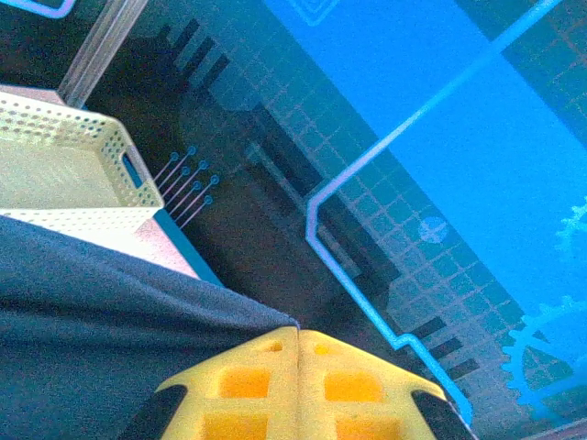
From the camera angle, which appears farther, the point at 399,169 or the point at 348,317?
the point at 348,317

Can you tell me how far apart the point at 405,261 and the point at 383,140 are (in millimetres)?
197

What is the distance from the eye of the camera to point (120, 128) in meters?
0.640

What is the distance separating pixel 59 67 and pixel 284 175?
0.494 meters

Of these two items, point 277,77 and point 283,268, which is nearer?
point 277,77

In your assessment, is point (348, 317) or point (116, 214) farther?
point (348, 317)

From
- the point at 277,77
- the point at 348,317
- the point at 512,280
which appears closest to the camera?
the point at 512,280

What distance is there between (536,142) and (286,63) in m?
0.384

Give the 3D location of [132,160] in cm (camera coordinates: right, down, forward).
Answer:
(-28.2, -10.3, 62.4)

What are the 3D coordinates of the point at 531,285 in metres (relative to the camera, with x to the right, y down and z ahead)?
(0.349, 0.097, 0.519)

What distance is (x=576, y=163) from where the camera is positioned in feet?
1.526

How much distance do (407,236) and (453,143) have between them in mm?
156

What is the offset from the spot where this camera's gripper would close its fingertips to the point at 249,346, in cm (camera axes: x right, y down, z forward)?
(-1.1, -0.6, -1.4)

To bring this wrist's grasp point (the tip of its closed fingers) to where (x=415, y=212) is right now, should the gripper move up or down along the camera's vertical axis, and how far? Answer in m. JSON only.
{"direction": "up", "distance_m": 0.046}

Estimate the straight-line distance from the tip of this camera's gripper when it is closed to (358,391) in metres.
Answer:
0.025

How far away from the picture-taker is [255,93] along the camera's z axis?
610 mm

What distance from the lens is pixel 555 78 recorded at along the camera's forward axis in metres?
0.454

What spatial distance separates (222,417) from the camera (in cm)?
5.8

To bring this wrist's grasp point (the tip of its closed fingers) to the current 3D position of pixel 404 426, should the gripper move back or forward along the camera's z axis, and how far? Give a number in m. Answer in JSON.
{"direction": "back", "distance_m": 0.039}

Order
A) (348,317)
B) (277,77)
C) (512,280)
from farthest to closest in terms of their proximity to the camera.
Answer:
(348,317) > (277,77) > (512,280)

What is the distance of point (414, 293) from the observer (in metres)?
0.587

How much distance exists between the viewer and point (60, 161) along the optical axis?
1.961 feet

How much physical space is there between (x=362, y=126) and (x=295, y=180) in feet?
0.469

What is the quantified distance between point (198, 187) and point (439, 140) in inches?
17.23

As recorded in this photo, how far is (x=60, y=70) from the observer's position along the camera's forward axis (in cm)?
69.2

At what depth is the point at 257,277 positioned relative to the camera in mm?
689

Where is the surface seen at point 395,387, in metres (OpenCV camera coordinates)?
(0.018, 0.030, 0.064)
